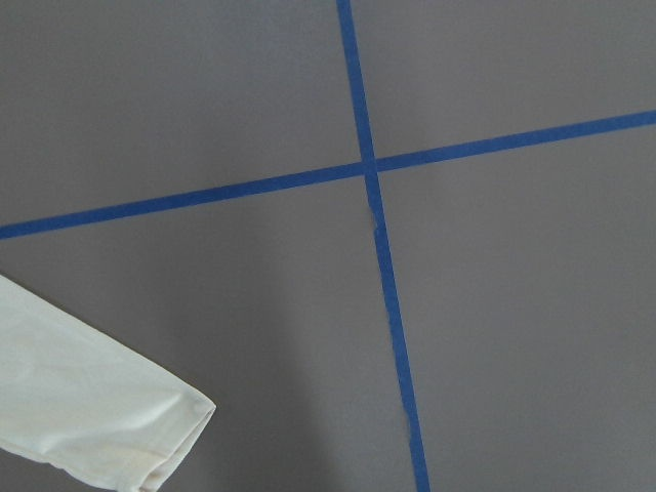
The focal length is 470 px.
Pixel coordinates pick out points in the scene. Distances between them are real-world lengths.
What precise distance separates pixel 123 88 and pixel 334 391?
0.897 feet

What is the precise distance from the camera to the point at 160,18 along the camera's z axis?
1.144ft

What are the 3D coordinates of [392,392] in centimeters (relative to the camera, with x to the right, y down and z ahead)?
(4.7, 11.0, 35.2)

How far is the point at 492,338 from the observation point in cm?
35.0

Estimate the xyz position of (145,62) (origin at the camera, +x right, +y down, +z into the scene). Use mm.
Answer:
(-136, -135, 350)

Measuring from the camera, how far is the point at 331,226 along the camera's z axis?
0.350 meters

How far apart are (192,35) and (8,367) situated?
0.935ft

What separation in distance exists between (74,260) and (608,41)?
424mm

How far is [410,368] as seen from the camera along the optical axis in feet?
1.153

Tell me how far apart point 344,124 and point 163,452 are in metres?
0.279

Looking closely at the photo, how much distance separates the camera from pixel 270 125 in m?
0.349

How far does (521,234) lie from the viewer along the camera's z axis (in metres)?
0.347

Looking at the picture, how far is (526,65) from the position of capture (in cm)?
34.4

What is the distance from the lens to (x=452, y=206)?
34.8 cm

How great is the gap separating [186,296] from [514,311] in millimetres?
243

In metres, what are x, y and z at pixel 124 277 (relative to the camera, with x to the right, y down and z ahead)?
(-0.153, 0.025, 0.354)

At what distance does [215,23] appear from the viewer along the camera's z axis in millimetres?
348

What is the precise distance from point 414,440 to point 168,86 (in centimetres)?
31.9
